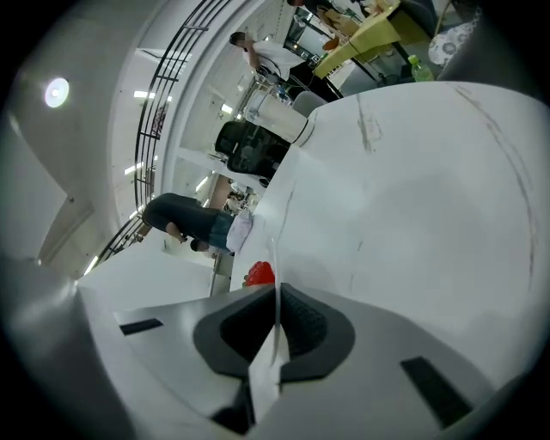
Prompt: How far is the spot at (208, 283) from me, looking through this camera in m? Roughly is fine.
Response: 1.72 m.

Prompt: Distance from the spot at (181, 149) to the spot at (164, 268) in m? Roughly is fine.
Response: 2.50 m.

Prompt: depth from camera for the spot at (164, 268)
Use m. Roughly is fine.
Response: 1.48 m.

